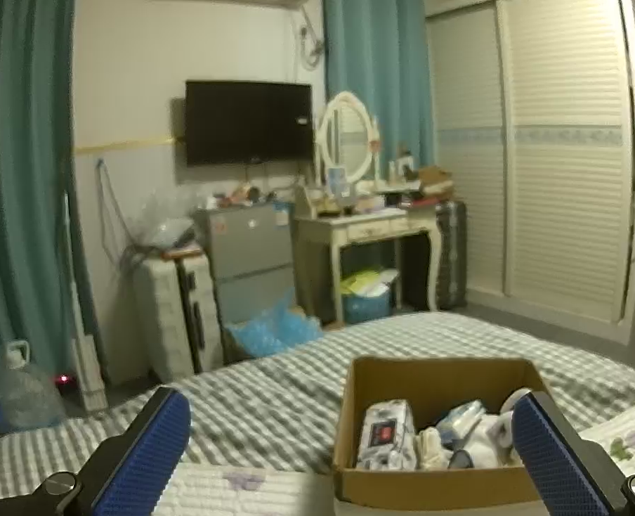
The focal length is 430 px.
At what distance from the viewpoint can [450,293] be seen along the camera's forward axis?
8.531 ft

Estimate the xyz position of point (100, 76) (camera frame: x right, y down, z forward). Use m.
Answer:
(-1.041, -0.863, 1.744)

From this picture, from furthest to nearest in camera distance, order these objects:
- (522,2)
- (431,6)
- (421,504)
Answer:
(431,6) → (522,2) → (421,504)

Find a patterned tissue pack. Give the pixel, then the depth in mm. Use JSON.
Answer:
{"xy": [387, 434], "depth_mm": 367}

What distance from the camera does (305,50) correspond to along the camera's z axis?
2.314 metres

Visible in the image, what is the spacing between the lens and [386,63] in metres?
2.548

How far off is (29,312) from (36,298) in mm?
77

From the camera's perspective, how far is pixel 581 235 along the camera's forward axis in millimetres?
2045

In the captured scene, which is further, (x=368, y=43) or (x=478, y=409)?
(x=368, y=43)

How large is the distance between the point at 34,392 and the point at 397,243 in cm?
212.0

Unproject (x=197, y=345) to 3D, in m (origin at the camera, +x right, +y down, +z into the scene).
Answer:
(-0.513, 0.365, 1.761)

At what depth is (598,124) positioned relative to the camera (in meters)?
1.837

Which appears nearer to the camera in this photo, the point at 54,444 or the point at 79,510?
the point at 79,510

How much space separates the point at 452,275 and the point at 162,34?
2.143 m

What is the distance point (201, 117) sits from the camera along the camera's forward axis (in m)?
1.971

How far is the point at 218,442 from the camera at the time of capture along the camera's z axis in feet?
1.511

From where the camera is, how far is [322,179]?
2393 millimetres

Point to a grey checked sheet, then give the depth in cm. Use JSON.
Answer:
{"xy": [282, 387], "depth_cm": 59.9}

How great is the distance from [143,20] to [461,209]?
2086 mm

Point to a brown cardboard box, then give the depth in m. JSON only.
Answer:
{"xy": [440, 489], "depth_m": 0.297}
